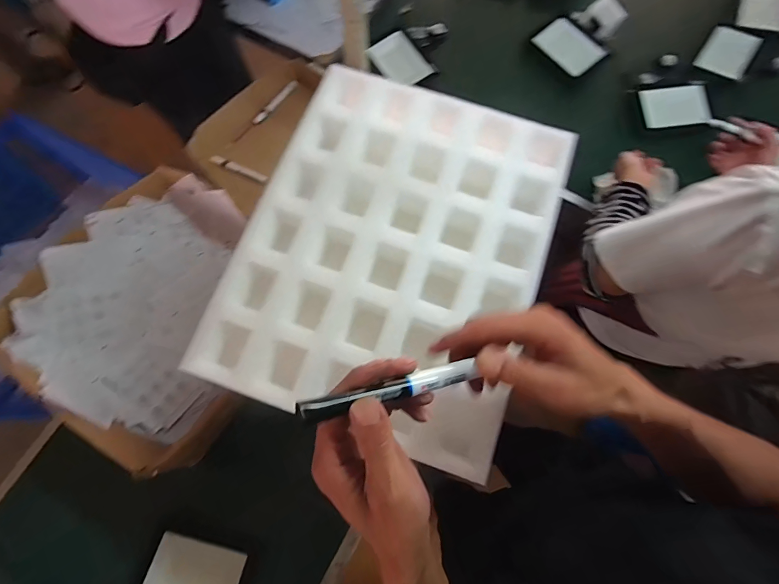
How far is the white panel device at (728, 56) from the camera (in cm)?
95.8
